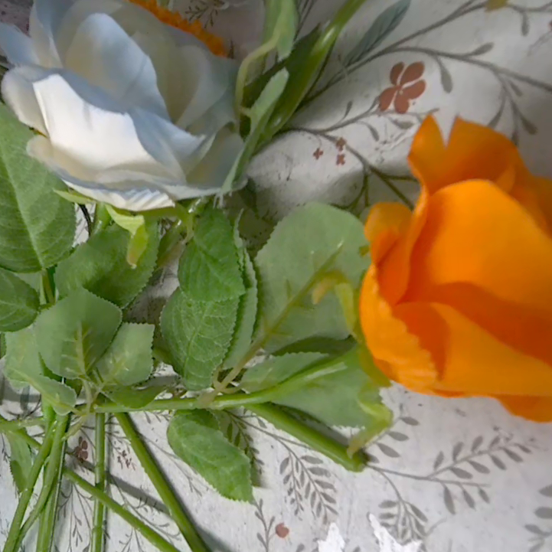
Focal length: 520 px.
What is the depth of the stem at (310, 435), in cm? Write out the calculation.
True size ≈ 4.7 cm
Endpoints: (256, 404), (363, 466)
Size in the image = √((363 - 256)² + (466 - 404)²) = 124 px
Distance from the camera = focal length × true size / size in the image = 520 × 4.7 / 124 = 19.7 cm
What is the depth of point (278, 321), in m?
0.175
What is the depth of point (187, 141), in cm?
14.9
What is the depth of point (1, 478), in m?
0.412
